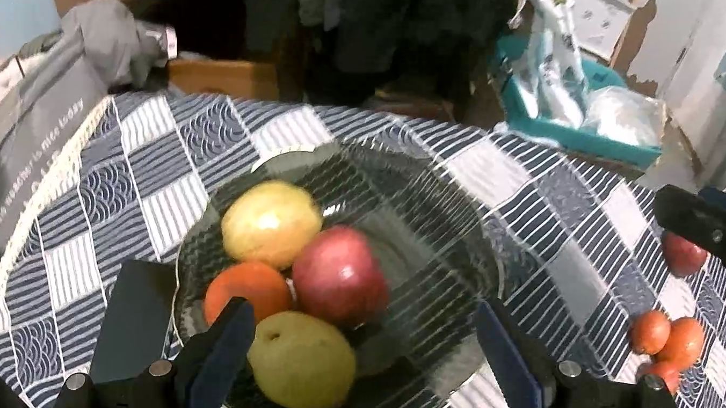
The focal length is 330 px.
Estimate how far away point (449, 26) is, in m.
0.51
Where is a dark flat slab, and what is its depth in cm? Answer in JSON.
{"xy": [130, 322], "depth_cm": 22.1}
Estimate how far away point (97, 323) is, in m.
0.22
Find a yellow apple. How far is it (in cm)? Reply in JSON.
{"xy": [269, 222], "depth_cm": 23.6}
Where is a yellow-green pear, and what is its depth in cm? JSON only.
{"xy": [304, 359], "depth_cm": 16.8}
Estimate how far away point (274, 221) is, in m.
0.24
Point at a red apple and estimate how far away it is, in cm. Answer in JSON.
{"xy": [339, 276], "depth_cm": 20.5}
